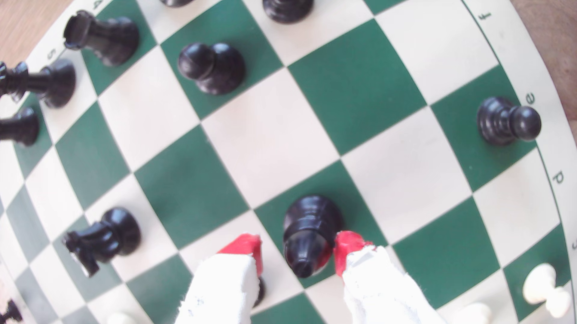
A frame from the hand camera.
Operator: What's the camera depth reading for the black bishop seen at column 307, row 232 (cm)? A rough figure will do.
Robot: approx. 10 cm
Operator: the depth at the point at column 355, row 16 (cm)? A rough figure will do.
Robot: approx. 12 cm
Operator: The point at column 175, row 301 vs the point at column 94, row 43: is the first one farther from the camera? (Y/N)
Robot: Y
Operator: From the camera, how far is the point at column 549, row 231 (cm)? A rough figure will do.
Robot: approx. 12 cm
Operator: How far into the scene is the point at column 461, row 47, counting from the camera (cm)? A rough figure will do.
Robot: approx. 12 cm
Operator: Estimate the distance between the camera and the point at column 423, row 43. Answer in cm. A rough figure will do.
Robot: approx. 12 cm
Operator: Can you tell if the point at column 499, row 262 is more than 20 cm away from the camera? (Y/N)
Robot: N
